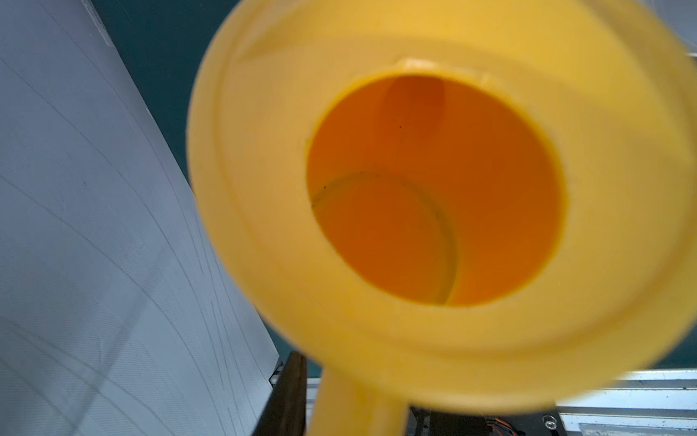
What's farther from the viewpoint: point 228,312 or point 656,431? point 228,312
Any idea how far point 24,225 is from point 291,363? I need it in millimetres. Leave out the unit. 388
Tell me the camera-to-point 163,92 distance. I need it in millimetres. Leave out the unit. 362
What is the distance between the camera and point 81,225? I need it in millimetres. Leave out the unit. 315
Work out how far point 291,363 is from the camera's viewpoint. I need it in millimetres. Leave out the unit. 83
